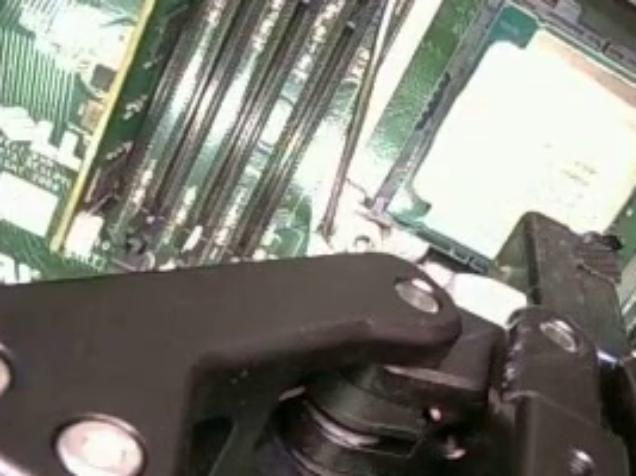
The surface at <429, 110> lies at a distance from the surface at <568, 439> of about 121 millimeters.
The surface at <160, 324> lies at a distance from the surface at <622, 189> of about 136 millimeters.
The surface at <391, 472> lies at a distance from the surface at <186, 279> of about 35 millimeters.
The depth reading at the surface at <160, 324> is 88 millimeters.
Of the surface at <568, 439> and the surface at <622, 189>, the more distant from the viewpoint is the surface at <622, 189>.
